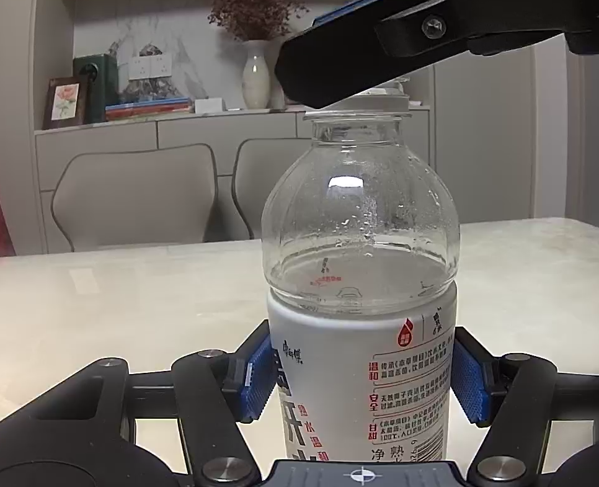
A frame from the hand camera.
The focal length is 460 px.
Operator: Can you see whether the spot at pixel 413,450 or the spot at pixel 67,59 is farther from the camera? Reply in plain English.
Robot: It would be the spot at pixel 67,59.
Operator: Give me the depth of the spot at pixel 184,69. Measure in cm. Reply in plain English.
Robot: It's about 166 centimetres away.
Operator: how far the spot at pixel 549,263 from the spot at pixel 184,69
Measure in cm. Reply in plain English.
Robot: I get 153 centimetres.
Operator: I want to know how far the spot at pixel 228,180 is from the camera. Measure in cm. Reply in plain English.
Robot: 140 centimetres.
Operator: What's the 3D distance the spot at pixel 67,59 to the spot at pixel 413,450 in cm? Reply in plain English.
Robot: My estimate is 184 centimetres.
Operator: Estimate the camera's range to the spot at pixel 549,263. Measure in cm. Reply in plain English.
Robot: It's 52 centimetres away.
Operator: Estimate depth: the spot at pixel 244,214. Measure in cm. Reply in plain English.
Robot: Around 123 centimetres.
